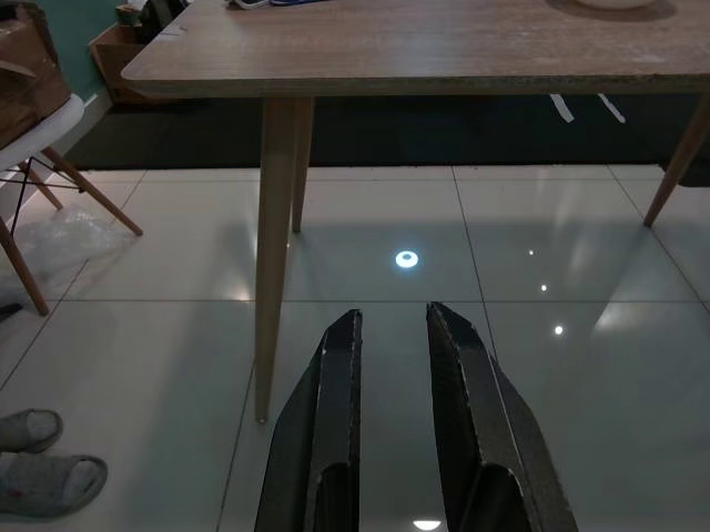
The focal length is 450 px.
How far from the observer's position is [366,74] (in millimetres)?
432

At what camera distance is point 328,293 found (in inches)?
45.34

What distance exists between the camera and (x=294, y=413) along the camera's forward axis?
79 millimetres

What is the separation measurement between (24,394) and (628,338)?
52.83 inches

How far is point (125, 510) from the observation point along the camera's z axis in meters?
0.790

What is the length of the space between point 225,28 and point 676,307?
118.6cm

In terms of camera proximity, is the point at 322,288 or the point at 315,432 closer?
the point at 315,432

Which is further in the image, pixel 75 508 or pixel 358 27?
pixel 75 508

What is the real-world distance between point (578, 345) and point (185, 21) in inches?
39.43

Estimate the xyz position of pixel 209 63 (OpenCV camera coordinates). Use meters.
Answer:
(-0.158, -0.211, 0.466)

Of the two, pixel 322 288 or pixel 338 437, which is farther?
pixel 322 288

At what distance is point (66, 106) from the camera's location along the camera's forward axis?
101.3 centimetres

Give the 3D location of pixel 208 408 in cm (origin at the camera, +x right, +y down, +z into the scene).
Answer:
(-31.4, 29.0, 92.1)

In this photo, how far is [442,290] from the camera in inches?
45.90

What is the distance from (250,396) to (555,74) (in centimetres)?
80.3

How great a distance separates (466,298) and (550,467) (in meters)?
1.106

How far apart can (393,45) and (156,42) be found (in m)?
0.273

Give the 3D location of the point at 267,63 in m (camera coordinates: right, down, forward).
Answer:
(-0.096, -0.208, 0.462)

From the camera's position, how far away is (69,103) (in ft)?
3.355

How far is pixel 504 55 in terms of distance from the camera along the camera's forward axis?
1.496 ft

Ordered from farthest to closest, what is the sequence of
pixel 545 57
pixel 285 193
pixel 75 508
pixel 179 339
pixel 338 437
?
pixel 179 339 → pixel 75 508 → pixel 285 193 → pixel 545 57 → pixel 338 437

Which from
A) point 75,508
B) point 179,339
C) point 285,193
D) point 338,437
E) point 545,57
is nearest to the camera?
point 338,437

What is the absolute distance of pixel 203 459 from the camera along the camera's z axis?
851mm
